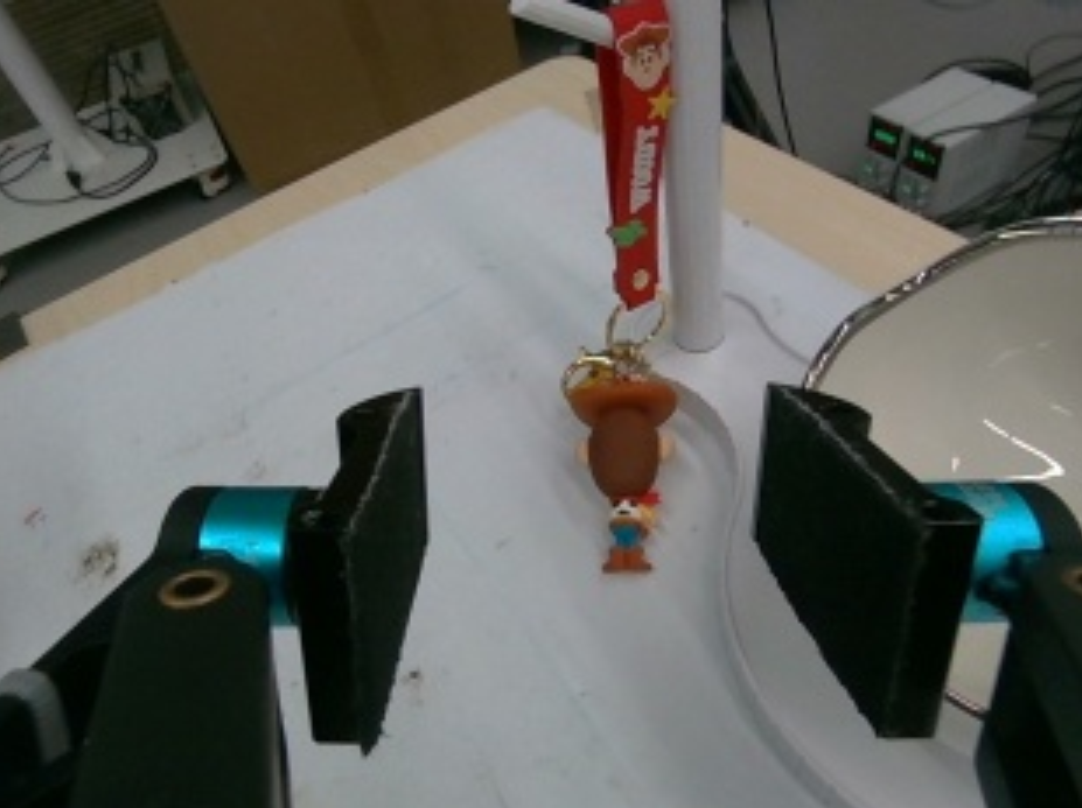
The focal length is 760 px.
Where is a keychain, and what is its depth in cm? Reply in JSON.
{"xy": [621, 393], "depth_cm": 27.9}
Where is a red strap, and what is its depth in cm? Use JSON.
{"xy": [635, 61], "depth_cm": 21.6}
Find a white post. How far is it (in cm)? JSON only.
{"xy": [691, 162], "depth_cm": 25.0}
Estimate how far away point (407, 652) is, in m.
0.263
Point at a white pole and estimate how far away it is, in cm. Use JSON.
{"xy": [75, 152], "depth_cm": 187.7}
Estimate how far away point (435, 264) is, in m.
0.410
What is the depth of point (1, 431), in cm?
39.0
